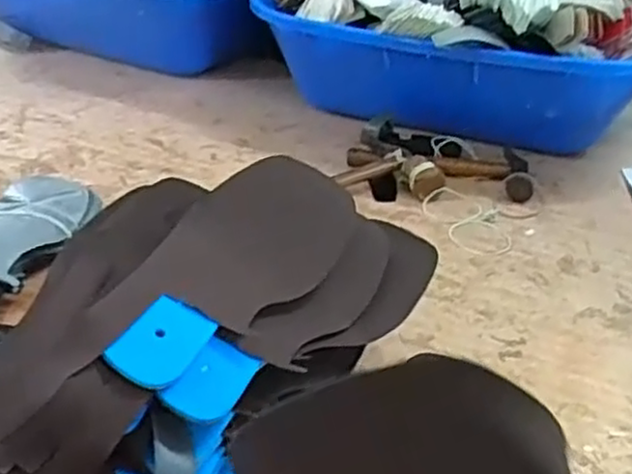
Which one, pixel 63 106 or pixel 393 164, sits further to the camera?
pixel 63 106

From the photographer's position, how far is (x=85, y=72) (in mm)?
1227

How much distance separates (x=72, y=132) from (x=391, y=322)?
653 millimetres

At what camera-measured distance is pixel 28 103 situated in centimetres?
110.7

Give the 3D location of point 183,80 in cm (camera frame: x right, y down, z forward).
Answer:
(-22.2, -26.2, 122.3)

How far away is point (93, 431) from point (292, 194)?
24.7 cm

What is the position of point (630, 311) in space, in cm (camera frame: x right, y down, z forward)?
(31.7, 7.5, 71.6)

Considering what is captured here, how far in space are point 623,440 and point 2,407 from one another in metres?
0.460

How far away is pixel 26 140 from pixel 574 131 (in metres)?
0.743

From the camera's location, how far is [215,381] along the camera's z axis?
1.537 ft

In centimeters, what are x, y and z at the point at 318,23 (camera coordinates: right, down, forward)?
(0.4, -28.9, 98.6)

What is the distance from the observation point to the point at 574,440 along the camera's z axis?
57.3 cm

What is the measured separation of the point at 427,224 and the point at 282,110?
0.353 m

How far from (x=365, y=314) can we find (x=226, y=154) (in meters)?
0.486

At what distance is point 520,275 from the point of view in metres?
0.765

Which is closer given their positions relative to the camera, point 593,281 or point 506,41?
point 593,281

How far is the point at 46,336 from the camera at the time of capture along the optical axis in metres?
0.450

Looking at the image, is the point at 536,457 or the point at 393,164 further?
the point at 393,164

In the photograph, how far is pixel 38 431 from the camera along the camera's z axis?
42.2 cm

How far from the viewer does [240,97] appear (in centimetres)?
114.8

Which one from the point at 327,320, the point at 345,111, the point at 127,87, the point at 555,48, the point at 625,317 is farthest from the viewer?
the point at 127,87

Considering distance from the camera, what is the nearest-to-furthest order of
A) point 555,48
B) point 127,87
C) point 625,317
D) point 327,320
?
1. point 327,320
2. point 625,317
3. point 555,48
4. point 127,87

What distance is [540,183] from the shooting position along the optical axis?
0.954 meters
